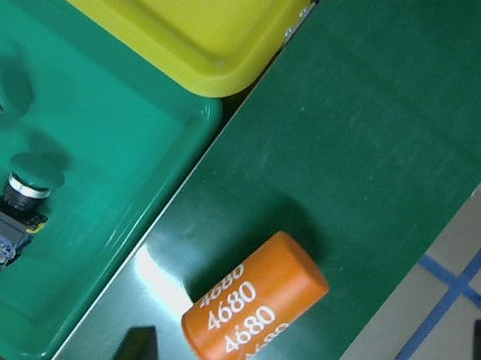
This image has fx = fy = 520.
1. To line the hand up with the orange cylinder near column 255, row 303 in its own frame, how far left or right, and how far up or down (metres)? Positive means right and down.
-0.022, 0.041
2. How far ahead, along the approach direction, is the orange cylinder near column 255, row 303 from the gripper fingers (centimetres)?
11.9
